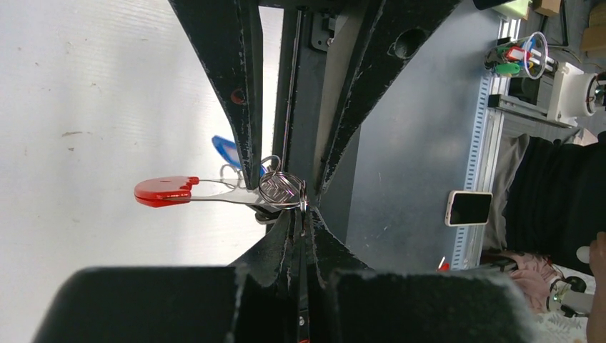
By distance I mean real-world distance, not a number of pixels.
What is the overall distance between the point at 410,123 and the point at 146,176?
1.492 ft

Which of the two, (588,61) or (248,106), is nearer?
(248,106)

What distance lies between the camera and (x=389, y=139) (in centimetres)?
56.2

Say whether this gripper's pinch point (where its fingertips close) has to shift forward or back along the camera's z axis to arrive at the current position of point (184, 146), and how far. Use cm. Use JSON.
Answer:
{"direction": "forward", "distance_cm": 23.2}

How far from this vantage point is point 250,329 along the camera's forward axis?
1.51 inches

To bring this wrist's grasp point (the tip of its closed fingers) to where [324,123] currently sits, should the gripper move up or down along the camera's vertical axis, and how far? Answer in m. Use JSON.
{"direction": "up", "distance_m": 0.038}

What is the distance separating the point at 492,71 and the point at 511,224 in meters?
0.525

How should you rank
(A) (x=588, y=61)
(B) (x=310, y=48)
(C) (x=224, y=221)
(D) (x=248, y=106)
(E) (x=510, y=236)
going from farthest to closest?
(A) (x=588, y=61), (E) (x=510, y=236), (B) (x=310, y=48), (C) (x=224, y=221), (D) (x=248, y=106)

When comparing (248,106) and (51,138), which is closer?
(248,106)

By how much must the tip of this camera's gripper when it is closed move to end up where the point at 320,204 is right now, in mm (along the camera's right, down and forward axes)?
(23, 31, 350)

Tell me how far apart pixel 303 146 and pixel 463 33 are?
43.7cm

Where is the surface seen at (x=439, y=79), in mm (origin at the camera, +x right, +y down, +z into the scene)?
(263, -187, 612)

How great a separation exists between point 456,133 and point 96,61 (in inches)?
25.29

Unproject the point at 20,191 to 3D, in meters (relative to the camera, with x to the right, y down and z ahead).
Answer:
(-0.286, 0.017, 0.306)

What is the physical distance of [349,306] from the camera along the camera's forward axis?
3.1 cm

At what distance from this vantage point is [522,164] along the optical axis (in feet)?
3.093

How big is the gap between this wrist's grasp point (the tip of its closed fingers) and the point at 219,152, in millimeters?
274

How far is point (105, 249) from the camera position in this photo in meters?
0.352

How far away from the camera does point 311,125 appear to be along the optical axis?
1.552 ft

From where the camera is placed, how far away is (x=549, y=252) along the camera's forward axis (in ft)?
3.002

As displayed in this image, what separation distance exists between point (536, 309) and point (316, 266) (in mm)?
1066

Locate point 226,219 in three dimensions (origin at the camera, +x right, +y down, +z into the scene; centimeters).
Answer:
(-11.0, 6.1, 42.2)

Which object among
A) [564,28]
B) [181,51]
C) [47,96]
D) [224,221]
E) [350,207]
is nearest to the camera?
[47,96]

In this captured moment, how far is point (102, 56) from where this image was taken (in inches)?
12.80

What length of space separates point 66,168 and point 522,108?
91.8cm

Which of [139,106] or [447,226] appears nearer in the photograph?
[139,106]

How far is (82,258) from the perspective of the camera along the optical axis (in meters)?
0.342
